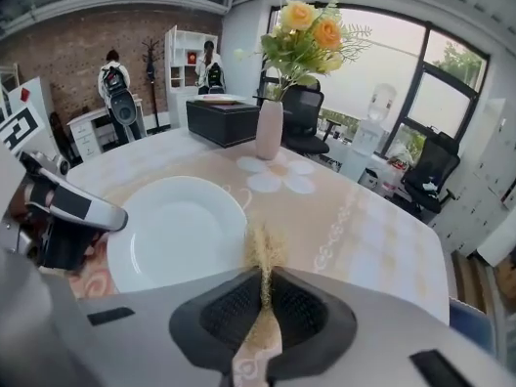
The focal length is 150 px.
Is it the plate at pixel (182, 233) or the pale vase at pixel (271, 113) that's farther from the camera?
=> The pale vase.
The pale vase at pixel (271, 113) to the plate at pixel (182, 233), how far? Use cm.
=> Approx. 26.2 centimeters.
